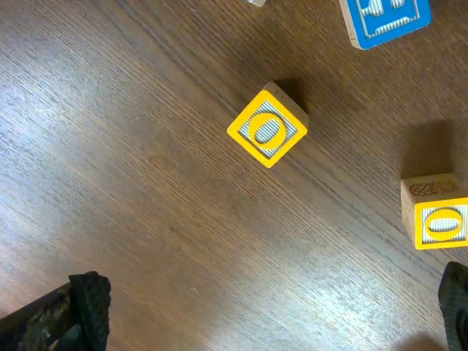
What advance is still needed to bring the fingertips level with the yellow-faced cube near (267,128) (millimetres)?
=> 83
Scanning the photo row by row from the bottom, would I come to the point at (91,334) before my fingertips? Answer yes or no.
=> Yes
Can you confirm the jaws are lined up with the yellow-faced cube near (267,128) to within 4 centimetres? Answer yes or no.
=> Yes
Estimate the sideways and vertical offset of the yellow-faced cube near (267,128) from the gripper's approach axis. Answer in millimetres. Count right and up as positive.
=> (2, 24)
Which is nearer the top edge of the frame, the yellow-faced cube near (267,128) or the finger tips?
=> The yellow-faced cube near (267,128)
